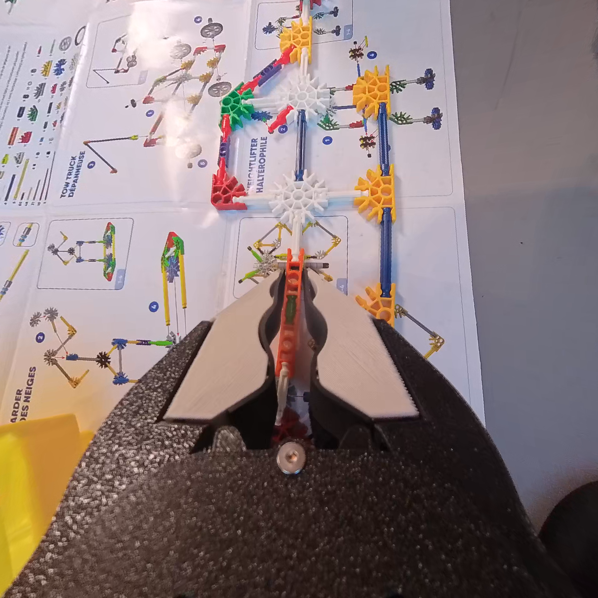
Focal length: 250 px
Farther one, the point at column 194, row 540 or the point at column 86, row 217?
point at column 86, row 217
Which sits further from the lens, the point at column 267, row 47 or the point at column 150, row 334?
point at column 267, row 47
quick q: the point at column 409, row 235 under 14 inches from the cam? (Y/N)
Y
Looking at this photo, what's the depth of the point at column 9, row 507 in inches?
3.9
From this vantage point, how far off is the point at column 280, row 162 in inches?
6.8
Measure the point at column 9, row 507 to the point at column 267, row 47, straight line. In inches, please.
11.9
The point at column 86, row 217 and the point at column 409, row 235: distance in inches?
8.8
